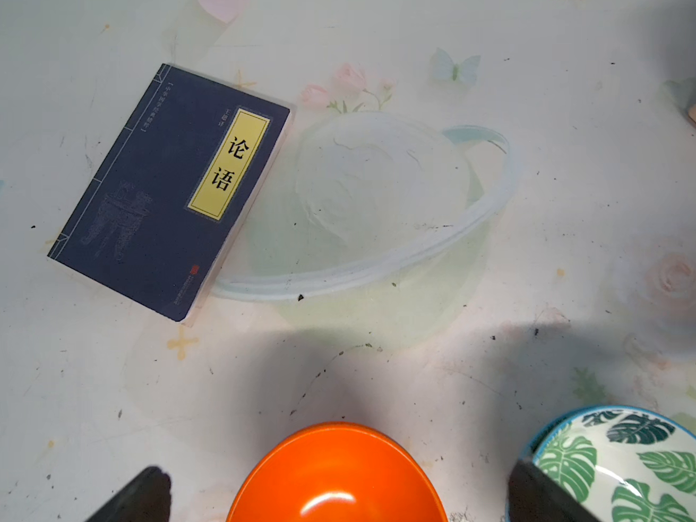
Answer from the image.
Give the along-axis distance from the fingertip plane to the dark blue book located at (170, 189). Use mm. Answer in JSON. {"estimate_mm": 219}
Where's the dark blue book located at (170, 189) relative to the claw, left or right? Answer in JSON. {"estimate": "left"}
How far is the orange bowls located at (334, 498) displaced sideways from the gripper fingers in mm? Answer in JSON. Positive means left. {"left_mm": 2}
what is distance of the orange bowls located at (334, 498) to the camera
Use mm. Answer in JSON. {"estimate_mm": 228}
